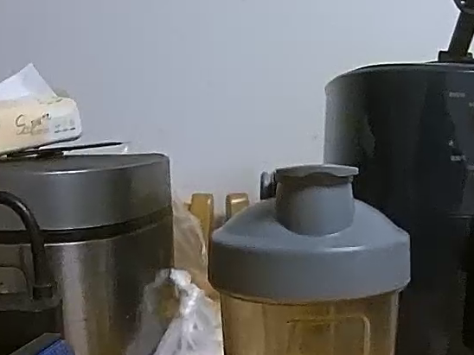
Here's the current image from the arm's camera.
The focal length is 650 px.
Taking x as the pixel column, increasing rightward, which object would argmax over x return: the black air fryer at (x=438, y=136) or the grey lid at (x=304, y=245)? Format: JSON
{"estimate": "the black air fryer"}

If the black air fryer's image x-coordinate (increasing rightward) were mistakenly reported using the grey lid's, would the value be too large or too small? Format: JSON
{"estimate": "too small"}

